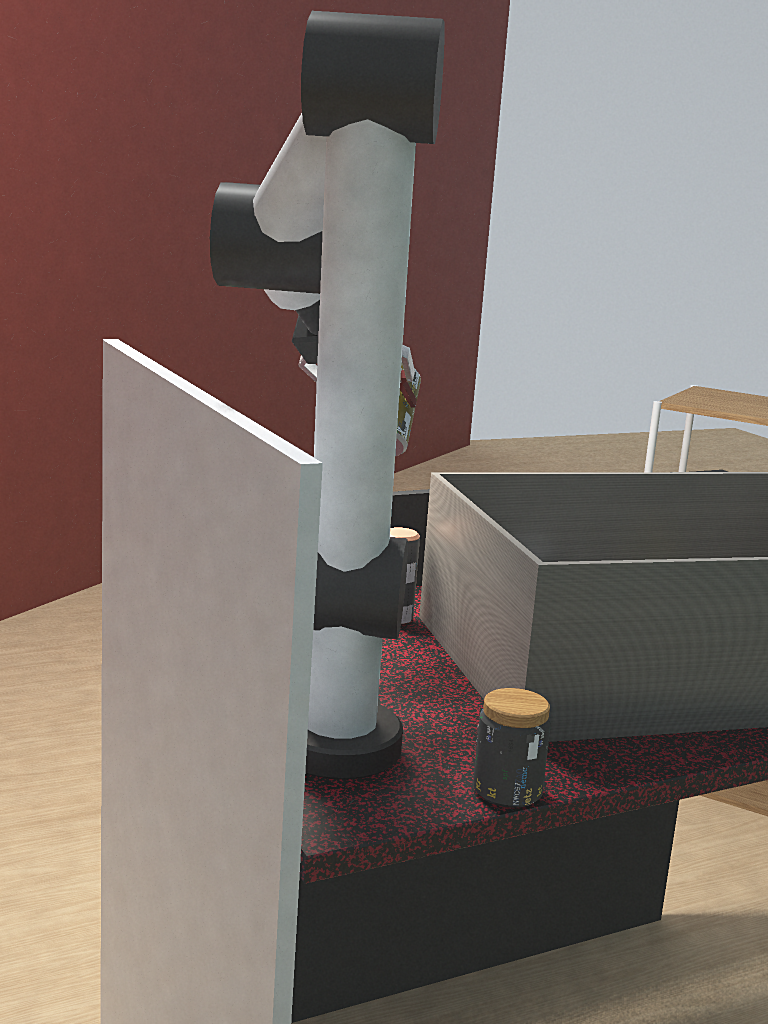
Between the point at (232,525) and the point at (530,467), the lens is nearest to the point at (232,525).
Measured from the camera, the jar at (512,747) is 123.2 centimetres away.
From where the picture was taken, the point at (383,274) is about 113.9 centimetres away.
